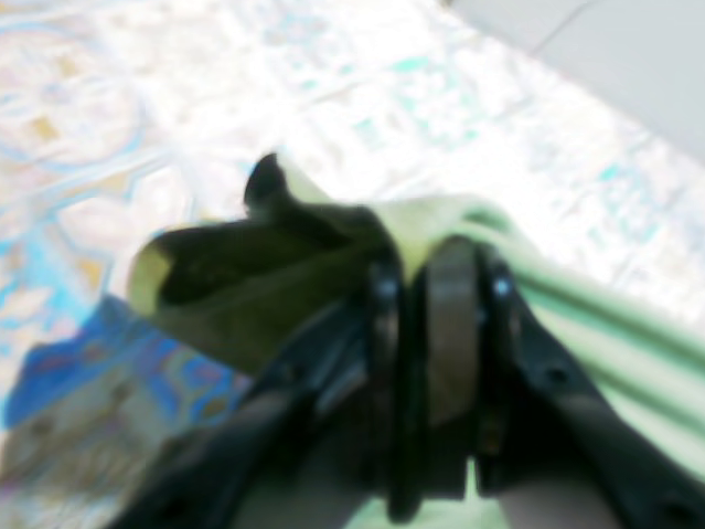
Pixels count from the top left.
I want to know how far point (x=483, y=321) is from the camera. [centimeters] 9.6 centimeters.
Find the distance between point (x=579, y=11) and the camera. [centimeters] 54.2 centimeters.
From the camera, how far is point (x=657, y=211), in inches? 23.0 inches.
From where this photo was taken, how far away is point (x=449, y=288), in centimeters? 9.7 centimeters.
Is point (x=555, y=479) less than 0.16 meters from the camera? Yes.
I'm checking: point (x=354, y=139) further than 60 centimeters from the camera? No.
